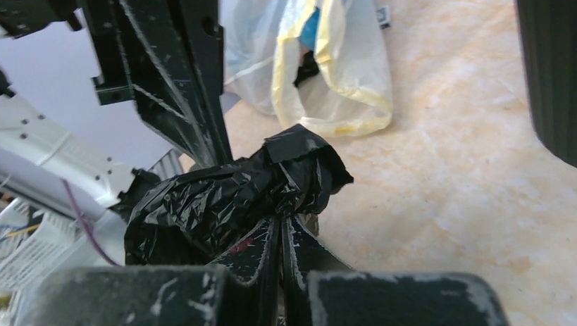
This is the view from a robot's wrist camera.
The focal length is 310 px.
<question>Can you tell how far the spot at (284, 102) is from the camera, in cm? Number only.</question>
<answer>52.0</answer>
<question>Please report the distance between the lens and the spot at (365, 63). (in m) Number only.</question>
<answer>0.488</answer>
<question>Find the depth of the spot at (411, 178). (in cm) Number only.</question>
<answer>40.1</answer>
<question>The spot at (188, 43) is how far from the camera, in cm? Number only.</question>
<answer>14.9</answer>
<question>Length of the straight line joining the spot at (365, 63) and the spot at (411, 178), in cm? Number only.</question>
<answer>20.3</answer>
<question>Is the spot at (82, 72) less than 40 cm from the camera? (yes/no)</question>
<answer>no</answer>
